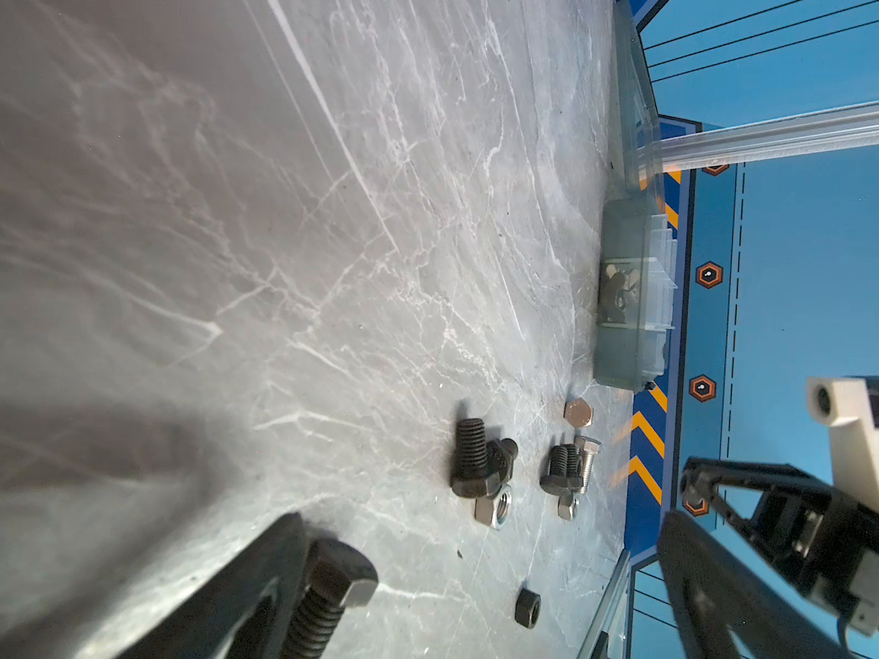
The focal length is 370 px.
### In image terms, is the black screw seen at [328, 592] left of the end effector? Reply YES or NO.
YES

